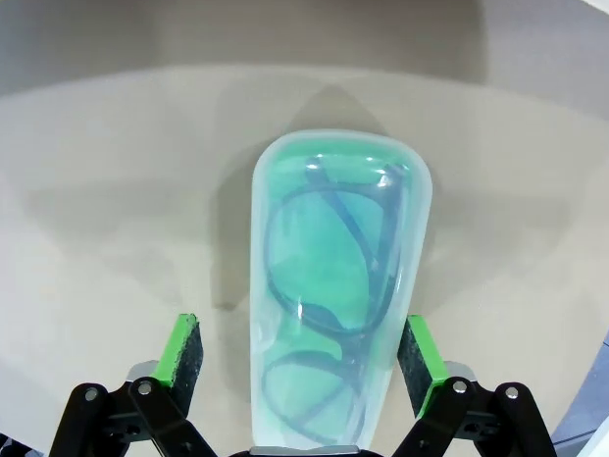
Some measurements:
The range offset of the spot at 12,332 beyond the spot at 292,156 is 0.051 meters.
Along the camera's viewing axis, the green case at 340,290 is 0.136 meters out.
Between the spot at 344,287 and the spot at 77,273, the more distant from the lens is the spot at 77,273.
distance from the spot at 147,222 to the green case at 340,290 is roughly 0.090 meters
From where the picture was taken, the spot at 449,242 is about 0.147 meters away.
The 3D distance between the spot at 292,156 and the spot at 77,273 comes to 0.129 meters.
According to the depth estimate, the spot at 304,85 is 0.129 meters from the camera.
